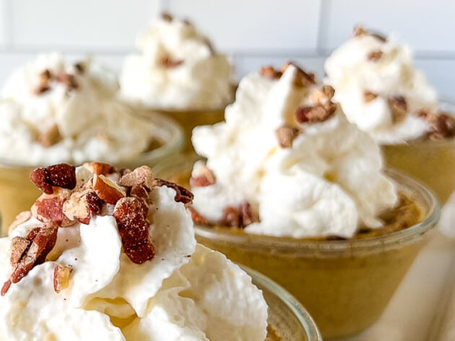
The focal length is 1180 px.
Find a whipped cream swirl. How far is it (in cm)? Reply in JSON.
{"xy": [107, 314], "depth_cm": 24.8}
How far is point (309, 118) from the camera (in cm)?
32.6
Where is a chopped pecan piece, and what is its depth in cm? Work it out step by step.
Pixel: (30, 252)
Opposite edges: (1, 291), (52, 224)
Apparent span = √((52 - 1)² + (291 - 224)²) = 84 px
Physical span ≈ 1.8 cm
Depth = focal length · physical span / apparent span = 1180 · 1.8 / 84 = 25.3 cm
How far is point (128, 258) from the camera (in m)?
0.247
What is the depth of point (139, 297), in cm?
24.5
